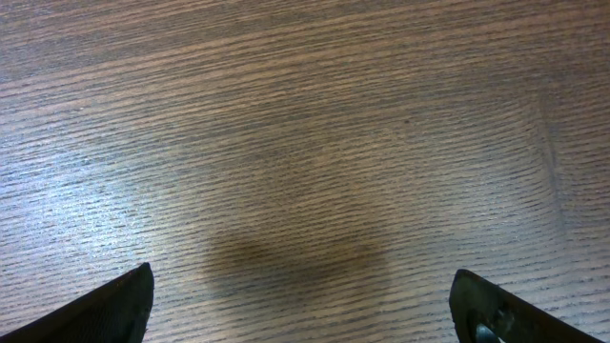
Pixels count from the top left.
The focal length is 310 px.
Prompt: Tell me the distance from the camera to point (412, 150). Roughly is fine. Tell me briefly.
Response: 12 centimeters.

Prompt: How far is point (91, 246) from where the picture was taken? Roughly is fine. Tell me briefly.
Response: Maybe 12 centimeters.

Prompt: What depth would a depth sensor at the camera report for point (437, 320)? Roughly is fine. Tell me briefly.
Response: About 12 centimeters from the camera.

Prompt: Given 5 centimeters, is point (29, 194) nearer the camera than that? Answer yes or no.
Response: No

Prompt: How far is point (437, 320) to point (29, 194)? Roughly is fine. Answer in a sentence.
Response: It's about 17 centimeters.

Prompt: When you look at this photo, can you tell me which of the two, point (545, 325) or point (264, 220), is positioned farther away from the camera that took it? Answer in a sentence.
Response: I think point (264, 220).

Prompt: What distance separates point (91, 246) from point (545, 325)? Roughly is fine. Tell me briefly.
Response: Approximately 14 centimeters.

